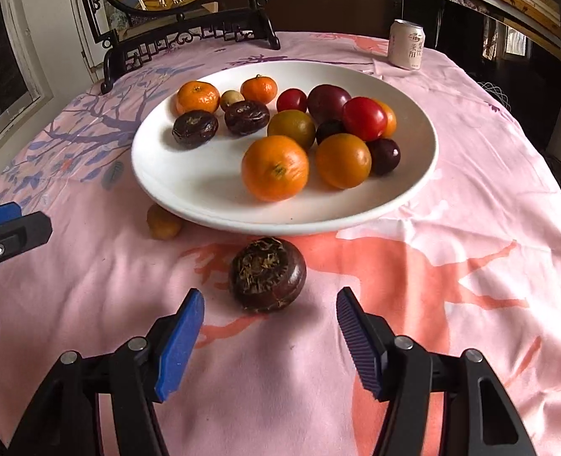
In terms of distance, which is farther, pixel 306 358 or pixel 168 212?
pixel 168 212

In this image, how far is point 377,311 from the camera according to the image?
127 mm

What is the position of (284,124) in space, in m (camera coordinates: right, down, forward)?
(0.004, -0.074, 0.176)

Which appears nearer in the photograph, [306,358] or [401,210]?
[306,358]

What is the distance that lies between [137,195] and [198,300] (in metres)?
0.131

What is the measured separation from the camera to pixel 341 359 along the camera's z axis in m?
0.115

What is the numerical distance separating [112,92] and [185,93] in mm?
338

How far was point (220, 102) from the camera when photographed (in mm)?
230

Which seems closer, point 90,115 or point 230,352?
point 230,352

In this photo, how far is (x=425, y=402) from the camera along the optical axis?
4.7cm

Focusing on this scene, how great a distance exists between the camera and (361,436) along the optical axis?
8.9 cm

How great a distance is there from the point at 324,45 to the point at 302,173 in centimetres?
45.9

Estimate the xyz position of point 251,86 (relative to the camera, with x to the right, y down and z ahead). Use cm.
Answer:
(-2.8, -14.2, 23.0)

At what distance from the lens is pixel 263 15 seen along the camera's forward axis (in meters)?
0.403

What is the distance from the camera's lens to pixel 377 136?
164 millimetres

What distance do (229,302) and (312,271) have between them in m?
0.050

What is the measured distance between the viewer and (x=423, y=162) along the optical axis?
0.500ft
